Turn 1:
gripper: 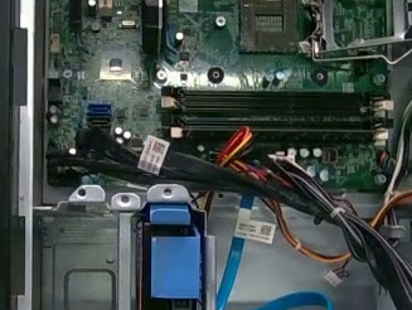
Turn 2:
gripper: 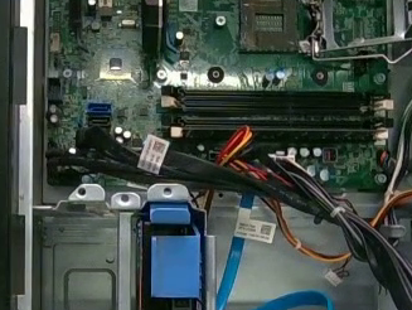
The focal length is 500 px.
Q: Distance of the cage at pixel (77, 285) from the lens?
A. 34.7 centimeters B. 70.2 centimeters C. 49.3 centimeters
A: A
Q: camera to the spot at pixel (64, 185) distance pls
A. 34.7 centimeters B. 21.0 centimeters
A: A
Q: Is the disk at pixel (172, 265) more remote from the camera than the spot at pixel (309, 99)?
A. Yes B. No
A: B
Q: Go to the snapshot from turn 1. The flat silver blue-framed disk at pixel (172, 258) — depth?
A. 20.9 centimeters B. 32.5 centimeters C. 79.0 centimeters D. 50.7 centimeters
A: A
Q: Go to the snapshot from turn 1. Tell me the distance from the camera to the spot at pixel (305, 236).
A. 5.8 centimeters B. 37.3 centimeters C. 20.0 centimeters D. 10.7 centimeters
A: B
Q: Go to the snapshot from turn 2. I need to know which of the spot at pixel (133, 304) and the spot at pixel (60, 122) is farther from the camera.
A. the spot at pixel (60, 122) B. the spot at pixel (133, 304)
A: A
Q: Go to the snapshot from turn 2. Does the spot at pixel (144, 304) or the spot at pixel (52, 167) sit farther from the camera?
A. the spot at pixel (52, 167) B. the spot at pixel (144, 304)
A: A
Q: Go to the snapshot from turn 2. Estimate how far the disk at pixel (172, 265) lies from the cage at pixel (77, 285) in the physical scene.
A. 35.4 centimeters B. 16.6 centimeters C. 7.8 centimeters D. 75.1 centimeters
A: B
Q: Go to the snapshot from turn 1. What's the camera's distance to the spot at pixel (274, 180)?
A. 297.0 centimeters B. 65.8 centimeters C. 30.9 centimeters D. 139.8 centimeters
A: C
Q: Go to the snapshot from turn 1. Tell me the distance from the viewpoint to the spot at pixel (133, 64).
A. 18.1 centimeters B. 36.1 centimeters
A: B
